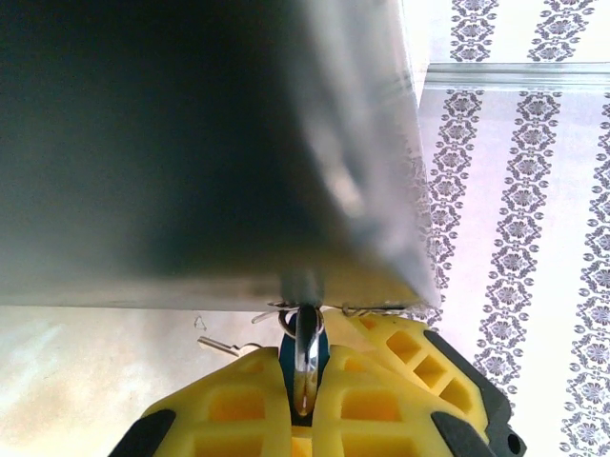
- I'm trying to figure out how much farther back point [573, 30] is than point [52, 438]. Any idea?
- 485 mm.
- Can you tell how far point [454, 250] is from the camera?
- Roughly 688 mm.
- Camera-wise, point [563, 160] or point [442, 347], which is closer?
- I'd say point [442, 347].
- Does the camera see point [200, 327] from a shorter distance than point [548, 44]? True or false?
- True
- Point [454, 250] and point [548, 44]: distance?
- roughly 392 mm
